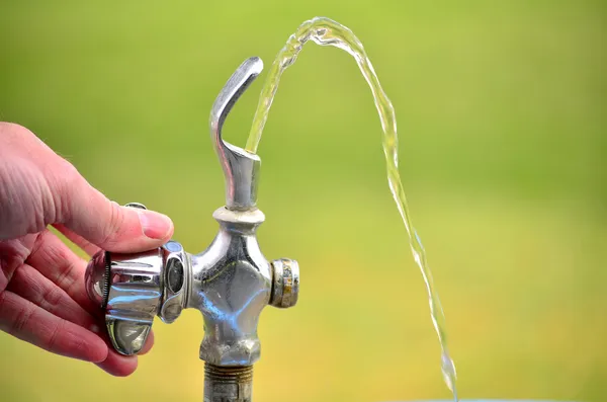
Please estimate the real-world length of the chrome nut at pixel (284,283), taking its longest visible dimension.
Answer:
My estimate is 2.3 centimeters.
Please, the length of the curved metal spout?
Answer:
6.2 centimeters.
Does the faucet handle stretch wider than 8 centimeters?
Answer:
Nope.
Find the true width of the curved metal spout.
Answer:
It's about 2.0 centimeters across.
